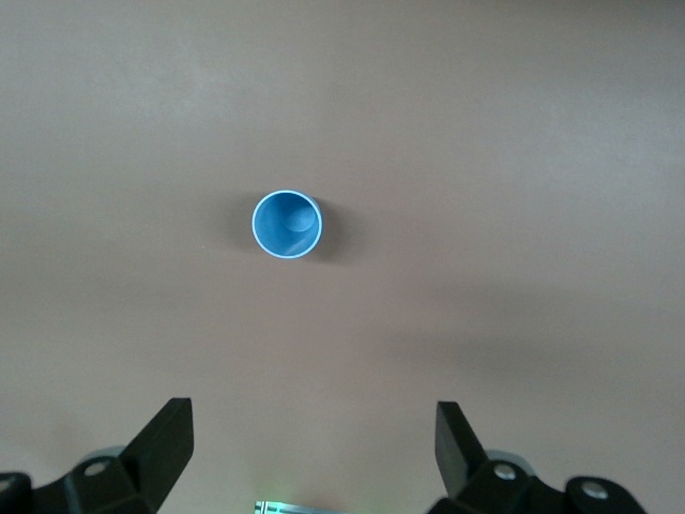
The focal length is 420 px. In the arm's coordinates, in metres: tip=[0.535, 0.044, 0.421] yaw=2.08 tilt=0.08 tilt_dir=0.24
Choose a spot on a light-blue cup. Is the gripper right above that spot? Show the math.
Light-blue cup: at (286, 218)
Where the gripper would land: (340, 243)
Gap right in the picture ~ -0.075 m
Gap up in the picture ~ 0.036 m
Picture right, in the arm's axes = (cos(yaw), sin(yaw)) = (cos(2.08), sin(2.08)) = (-0.487, 0.873)
Picture up, in the arm's axes = (-sin(yaw), cos(yaw)) = (-0.873, -0.487)
Move = gap right * picture right + gap up * picture up = -0.075 * (-0.487, 0.873) + 0.036 * (-0.873, -0.487) = (0.005, -0.083) m
New position = tip + move = (0.535, 0.044) + (0.005, -0.083) = (0.540, -0.039) m
Distance to move = sqrt(0.005**2 + (-0.083)**2) = 0.083 m
Lined up (within 0.02 m)? 0.083 >= 0.02, so no
